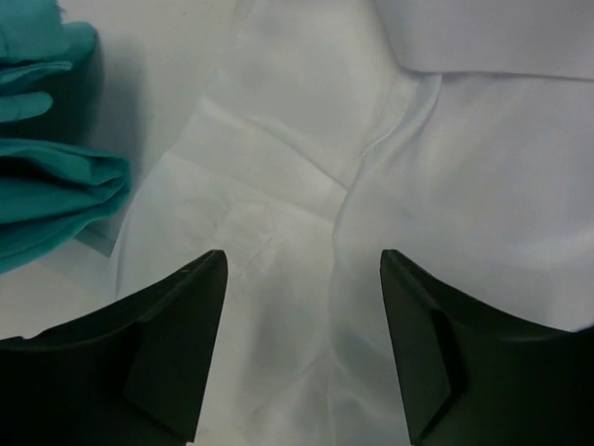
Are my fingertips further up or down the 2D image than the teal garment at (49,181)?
Down.
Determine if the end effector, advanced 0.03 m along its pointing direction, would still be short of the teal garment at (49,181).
Yes.
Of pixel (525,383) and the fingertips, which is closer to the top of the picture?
The fingertips.
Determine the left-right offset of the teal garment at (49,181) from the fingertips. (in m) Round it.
0.14 left
